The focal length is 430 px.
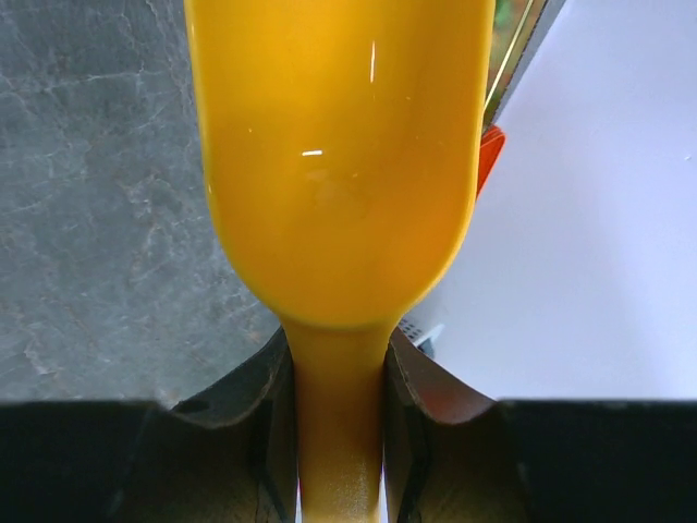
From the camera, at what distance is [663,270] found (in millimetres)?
482

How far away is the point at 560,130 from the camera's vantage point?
1.665ft

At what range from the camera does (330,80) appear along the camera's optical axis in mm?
85

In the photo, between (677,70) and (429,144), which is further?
(677,70)

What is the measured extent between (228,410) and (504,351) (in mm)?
660

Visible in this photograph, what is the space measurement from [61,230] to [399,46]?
21.3 cm

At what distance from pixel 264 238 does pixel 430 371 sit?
0.047 m

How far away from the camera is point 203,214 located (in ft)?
0.940

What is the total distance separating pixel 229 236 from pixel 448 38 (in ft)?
0.200

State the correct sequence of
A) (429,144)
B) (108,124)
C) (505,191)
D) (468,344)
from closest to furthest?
(429,144) → (108,124) → (505,191) → (468,344)

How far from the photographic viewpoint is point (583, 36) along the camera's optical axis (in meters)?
0.461

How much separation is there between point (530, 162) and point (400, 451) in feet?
1.774

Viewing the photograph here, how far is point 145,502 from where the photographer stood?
3.5 centimetres

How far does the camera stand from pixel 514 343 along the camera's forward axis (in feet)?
2.123

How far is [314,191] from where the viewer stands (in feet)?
0.302

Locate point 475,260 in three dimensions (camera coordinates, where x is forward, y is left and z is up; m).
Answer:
(0.648, -0.196, 0.003)

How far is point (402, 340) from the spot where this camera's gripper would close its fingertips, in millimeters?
36

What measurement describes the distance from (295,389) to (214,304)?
0.937ft

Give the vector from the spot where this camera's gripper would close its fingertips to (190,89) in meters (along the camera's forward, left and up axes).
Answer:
(0.071, 0.080, 0.111)

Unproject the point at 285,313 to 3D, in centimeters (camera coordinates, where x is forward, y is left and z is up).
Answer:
(9.5, 1.3, -1.1)

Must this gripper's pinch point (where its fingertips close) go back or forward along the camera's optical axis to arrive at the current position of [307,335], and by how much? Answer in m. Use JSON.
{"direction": "back", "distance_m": 0.053}

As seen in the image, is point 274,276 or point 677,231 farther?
point 677,231

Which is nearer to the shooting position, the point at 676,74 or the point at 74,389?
the point at 74,389

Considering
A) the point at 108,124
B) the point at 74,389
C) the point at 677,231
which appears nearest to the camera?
the point at 108,124

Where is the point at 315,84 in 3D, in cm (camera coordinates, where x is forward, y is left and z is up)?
(8.6, 0.6, 3.6)

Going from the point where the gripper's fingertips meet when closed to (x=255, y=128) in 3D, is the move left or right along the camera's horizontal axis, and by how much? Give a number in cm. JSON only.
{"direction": "left", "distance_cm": 1.7}

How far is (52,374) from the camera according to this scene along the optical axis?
28.7cm
